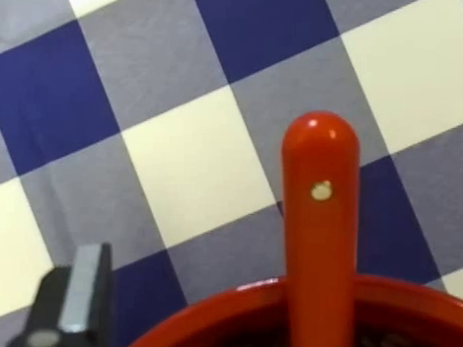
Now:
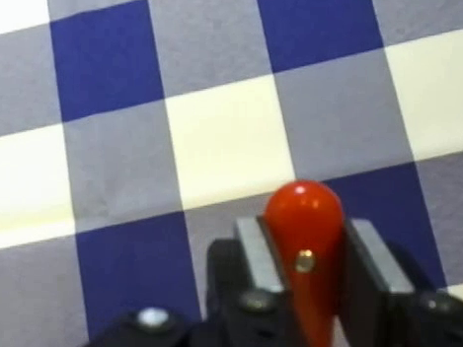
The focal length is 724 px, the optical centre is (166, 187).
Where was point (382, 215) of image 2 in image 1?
out of view
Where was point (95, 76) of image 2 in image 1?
out of view
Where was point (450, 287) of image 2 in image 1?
[344, 34]
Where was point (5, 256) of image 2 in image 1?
out of view
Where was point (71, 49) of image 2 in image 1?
out of view
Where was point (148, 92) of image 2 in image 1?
out of view
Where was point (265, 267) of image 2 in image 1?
moved
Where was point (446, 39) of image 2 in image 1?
out of view
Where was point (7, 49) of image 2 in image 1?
out of view
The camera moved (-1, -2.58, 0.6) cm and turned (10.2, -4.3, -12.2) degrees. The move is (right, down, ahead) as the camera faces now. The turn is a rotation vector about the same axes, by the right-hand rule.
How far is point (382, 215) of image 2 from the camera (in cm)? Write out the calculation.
In image 1: out of view, so can't triangulate
Depth ≈ 24.9 cm
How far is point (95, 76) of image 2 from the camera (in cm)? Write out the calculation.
In image 1: out of view, so can't triangulate
Depth ≈ 28.1 cm
